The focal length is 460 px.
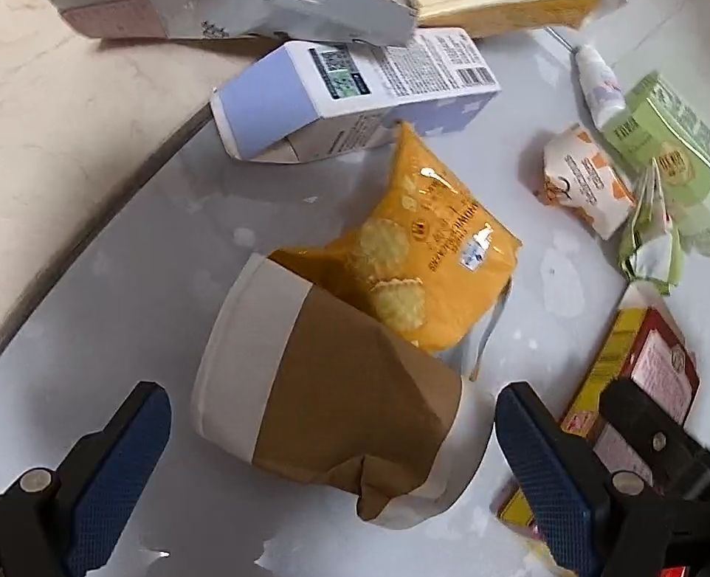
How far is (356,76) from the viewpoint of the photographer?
14.4 cm

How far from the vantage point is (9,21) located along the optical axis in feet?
0.46

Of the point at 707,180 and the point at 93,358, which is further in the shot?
the point at 707,180

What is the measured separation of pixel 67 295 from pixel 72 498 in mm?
90

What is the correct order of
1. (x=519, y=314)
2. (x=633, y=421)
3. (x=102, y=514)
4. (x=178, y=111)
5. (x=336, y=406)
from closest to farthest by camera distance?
(x=102, y=514) < (x=336, y=406) < (x=633, y=421) < (x=178, y=111) < (x=519, y=314)

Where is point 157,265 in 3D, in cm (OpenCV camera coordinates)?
(-6.7, -0.7, 14.4)

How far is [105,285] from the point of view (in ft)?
0.45

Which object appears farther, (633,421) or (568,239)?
(568,239)

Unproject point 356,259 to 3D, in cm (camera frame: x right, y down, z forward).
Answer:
(0.1, -0.8, 12.8)

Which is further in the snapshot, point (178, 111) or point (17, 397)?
point (178, 111)

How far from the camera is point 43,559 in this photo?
0.05 m

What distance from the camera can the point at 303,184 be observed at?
0.17m

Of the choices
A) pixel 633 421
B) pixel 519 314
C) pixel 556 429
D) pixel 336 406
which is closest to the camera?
pixel 556 429

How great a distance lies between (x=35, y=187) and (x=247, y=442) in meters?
0.12

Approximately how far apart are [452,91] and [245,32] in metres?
0.08

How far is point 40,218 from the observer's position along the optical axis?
0.13 meters

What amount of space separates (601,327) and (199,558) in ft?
0.65

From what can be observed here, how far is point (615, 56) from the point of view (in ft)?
0.77

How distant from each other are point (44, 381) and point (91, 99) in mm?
109

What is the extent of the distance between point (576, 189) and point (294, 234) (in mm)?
119

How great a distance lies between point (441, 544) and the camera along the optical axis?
5.92 inches

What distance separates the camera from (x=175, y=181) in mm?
153

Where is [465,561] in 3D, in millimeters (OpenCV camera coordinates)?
(44, 107, 151)
